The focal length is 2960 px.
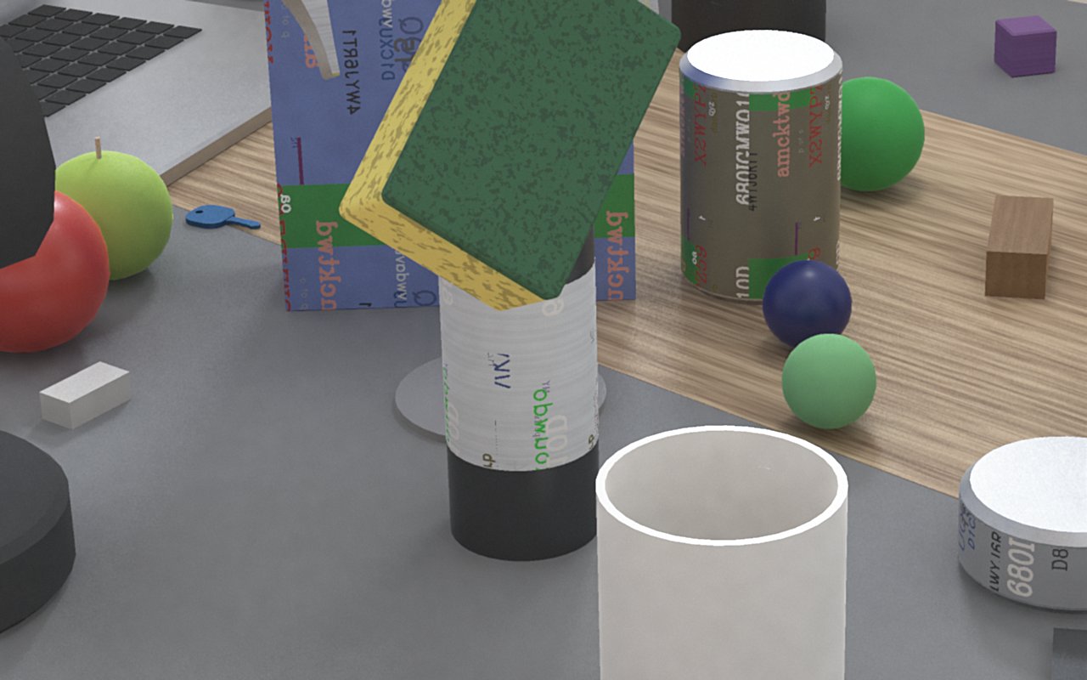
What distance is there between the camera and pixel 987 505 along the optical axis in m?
1.115

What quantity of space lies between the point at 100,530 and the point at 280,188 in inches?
8.73

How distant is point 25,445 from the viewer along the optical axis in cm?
118.1

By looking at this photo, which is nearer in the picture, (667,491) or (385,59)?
(667,491)

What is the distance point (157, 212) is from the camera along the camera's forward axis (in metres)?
1.390

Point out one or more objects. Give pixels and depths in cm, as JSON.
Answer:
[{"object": "mug", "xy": [722, 585], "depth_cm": 98.8}, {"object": "sponge", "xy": [509, 139], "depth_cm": 78.9}]

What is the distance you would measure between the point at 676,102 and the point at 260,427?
42.2 centimetres

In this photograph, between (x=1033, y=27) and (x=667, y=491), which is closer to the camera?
(x=667, y=491)

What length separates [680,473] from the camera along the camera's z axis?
106.2 centimetres

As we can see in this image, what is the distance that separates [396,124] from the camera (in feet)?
2.618

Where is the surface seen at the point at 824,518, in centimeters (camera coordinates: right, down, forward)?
(9.4, 6.0, 99.6)

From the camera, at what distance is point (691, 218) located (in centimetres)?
136.3

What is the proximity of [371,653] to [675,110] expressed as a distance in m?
0.565

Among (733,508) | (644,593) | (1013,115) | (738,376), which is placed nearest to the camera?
(644,593)

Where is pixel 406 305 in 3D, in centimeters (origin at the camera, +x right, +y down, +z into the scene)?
(-6.4, -1.6, 137.2)

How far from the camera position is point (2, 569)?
1.105 metres

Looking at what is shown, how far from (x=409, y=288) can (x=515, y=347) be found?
258 millimetres

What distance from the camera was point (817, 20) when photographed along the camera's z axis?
1.665m
